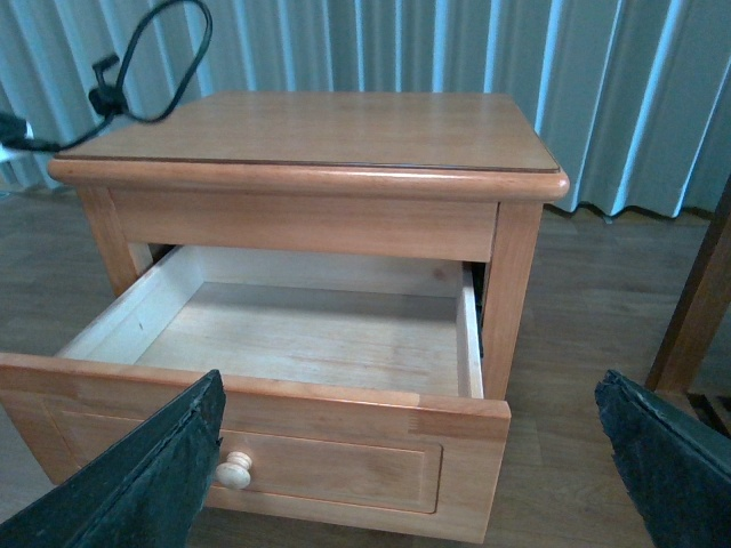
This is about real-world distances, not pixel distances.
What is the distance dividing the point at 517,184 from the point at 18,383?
1.366 feet

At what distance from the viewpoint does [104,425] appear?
1.130 feet

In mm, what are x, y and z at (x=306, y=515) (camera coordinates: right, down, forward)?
(-48, 192, 366)

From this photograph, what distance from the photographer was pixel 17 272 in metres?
1.257

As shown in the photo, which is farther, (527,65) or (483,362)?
(527,65)

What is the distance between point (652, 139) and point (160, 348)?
145.9 centimetres

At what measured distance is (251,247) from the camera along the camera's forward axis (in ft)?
1.507

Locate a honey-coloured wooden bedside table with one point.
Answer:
(307, 131)

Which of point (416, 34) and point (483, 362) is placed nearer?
point (483, 362)

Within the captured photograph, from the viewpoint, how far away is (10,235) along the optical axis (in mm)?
1460

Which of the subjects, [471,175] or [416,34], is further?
[416,34]

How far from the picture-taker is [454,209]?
403 millimetres

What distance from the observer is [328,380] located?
1.502ft

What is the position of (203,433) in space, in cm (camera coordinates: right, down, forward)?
(-3.2, 3.0, 8.8)

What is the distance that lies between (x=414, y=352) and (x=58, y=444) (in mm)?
330

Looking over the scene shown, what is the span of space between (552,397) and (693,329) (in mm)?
250

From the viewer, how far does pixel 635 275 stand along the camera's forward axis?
1.157 m

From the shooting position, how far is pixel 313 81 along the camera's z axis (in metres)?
1.407
